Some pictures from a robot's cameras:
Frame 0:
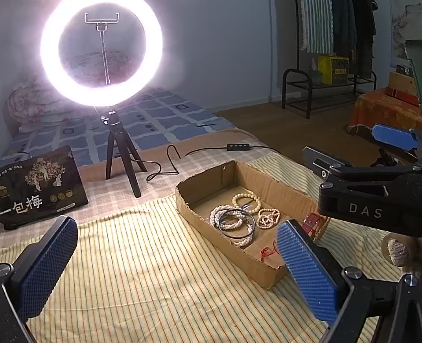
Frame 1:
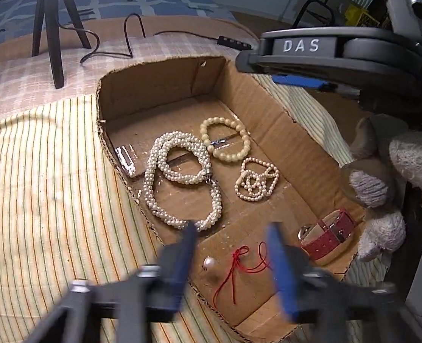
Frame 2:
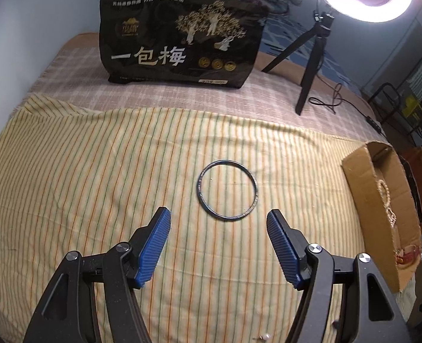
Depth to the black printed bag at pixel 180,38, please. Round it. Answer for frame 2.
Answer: 20 cm.
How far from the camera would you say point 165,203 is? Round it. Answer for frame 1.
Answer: 21 cm.
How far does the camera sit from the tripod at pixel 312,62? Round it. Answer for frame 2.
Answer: 25 cm.
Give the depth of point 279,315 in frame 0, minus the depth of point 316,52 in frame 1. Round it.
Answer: 21 cm.
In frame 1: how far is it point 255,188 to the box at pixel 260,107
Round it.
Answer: 9 cm.
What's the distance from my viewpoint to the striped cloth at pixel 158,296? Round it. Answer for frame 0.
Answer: 32 cm.
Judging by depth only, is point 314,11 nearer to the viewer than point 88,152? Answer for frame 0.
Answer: Nope.
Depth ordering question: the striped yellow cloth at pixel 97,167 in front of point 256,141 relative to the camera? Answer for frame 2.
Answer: Yep.
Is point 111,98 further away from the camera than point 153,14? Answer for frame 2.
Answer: Yep.
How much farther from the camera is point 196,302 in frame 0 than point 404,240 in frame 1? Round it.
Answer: 23 cm.
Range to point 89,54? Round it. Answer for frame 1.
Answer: 30 cm.
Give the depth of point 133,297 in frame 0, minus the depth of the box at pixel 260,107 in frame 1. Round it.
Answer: 6 cm.
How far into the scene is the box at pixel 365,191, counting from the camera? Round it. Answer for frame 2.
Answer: 20 cm.
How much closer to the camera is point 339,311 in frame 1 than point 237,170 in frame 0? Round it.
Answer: 50 cm.
